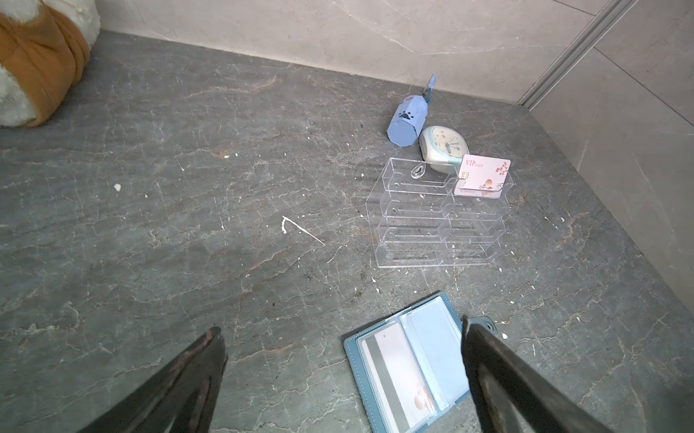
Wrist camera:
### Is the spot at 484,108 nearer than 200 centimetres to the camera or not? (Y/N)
Y

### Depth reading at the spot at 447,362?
approximately 28.7 centimetres

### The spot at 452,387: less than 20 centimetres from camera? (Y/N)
N

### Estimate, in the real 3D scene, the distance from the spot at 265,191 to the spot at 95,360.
approximately 22.8 centimetres

